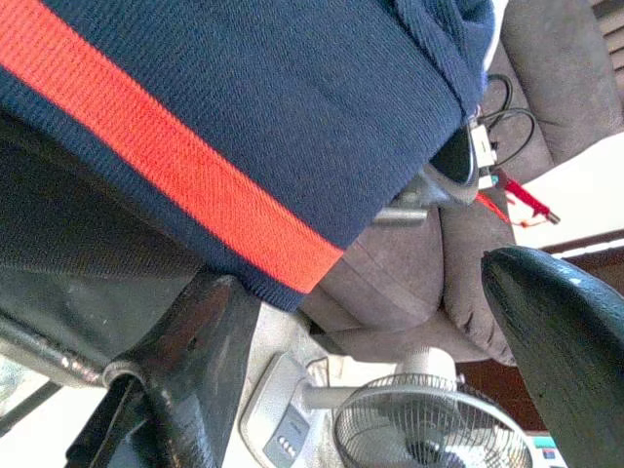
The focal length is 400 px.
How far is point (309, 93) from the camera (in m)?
0.08
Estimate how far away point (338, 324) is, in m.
0.97
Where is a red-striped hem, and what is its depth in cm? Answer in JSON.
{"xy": [196, 186], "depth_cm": 8.0}
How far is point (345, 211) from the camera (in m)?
0.09
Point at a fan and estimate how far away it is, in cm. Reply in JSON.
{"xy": [419, 429], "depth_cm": 67.4}
